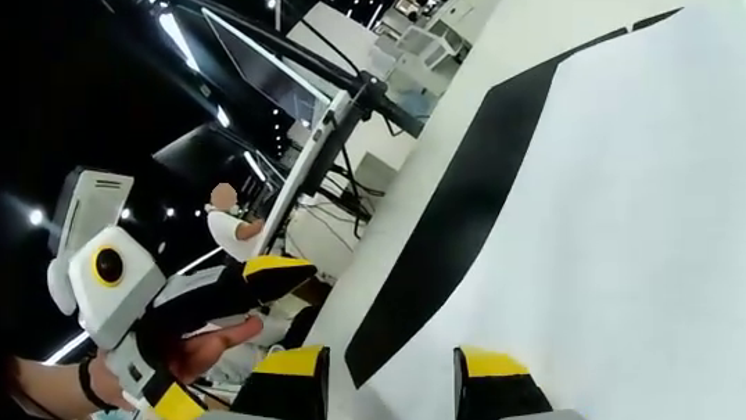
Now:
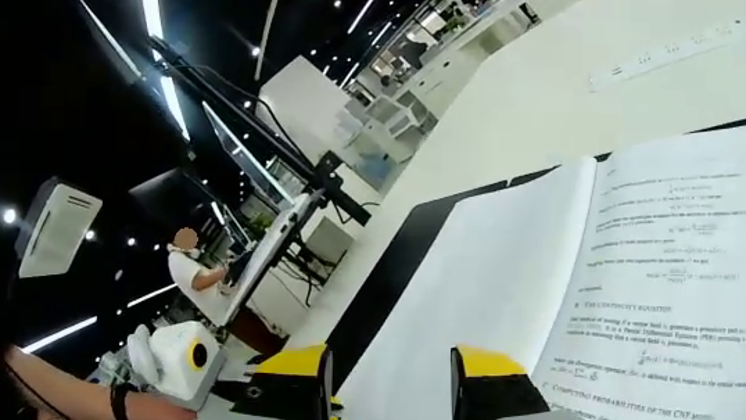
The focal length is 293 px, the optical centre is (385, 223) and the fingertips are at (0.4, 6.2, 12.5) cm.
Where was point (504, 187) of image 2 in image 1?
[624, 33]
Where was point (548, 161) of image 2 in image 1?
[663, 7]
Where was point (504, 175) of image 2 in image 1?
[614, 26]
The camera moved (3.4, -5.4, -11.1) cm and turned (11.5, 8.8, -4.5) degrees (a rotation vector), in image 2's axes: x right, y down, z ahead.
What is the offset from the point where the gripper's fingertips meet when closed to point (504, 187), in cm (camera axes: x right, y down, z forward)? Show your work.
Match in image 1: (624, 33)
Lens distortion: too large to triangulate
Estimated depth ≈ 28.2 cm
Right of the camera ≈ 12.1 cm
Down from the camera ≈ -3.7 cm
Offset = (right, down, depth) - fingertips = (12.1, -3.7, 28.2) - (0.4, 6.2, 12.5) = (11.7, -9.9, 15.7) cm
Would the fingertips close on that exact spot? no
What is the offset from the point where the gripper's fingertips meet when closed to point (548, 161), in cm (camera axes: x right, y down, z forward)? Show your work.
Match in image 1: (663, 7)
Lens distortion: too large to triangulate
Estimated depth ≈ 24.8 cm
Right of the camera ≈ 15.7 cm
Down from the camera ≈ -6.0 cm
Offset = (right, down, depth) - fingertips = (15.7, -6.0, 24.8) - (0.4, 6.2, 12.5) = (15.3, -12.2, 12.3) cm
Would the fingertips close on that exact spot? no
